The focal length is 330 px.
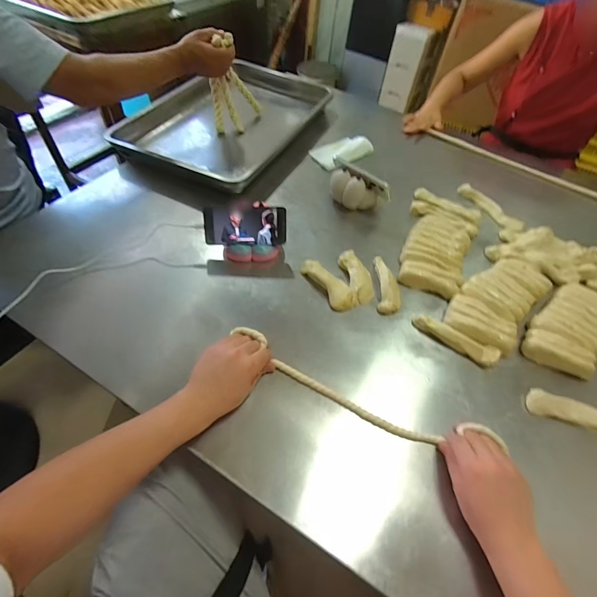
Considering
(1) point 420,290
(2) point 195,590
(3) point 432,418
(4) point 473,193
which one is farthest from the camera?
(4) point 473,193

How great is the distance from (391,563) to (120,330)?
608mm

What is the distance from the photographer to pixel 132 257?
682 mm

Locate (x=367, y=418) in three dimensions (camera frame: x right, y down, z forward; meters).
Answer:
(0.105, 0.184, 0.510)

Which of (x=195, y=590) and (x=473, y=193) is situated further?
(x=473, y=193)

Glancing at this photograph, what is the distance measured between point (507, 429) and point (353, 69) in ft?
7.72

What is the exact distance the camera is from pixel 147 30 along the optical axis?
41.68 inches

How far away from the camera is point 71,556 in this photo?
87.6 cm

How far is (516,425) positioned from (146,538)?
0.58m

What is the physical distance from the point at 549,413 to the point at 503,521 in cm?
23.8

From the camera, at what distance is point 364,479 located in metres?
0.47

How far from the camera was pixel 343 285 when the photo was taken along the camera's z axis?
0.64m

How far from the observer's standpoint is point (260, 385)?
54.2 centimetres

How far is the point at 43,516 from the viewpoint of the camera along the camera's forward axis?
13.59 inches

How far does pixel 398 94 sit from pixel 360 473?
225.2cm

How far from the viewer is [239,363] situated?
46.6 cm

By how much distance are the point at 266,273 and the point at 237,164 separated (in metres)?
0.38

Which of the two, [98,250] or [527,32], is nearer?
[98,250]

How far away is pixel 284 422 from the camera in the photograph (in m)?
0.51

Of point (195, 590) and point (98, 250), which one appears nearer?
point (195, 590)

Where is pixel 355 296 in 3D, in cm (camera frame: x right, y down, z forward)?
(10.8, -0.5, 63.5)

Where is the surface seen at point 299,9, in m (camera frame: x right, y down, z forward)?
(0.004, -1.931, 2.231)

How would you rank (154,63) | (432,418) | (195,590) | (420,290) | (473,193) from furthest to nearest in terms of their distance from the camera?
(473,193)
(154,63)
(420,290)
(432,418)
(195,590)
